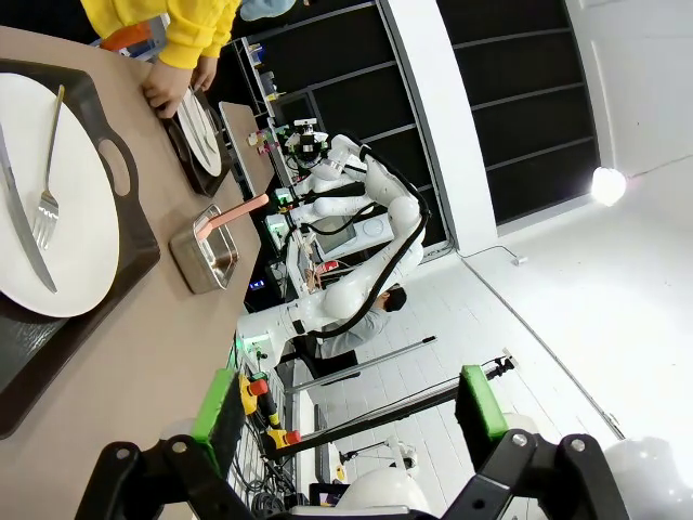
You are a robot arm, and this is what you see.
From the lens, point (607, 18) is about 12 ft away.
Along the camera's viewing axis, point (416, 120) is 16 ft out.
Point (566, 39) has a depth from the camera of 15 ft.
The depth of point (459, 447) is 9 ft.
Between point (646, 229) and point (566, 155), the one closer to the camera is point (646, 229).
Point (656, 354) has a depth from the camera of 8 ft.
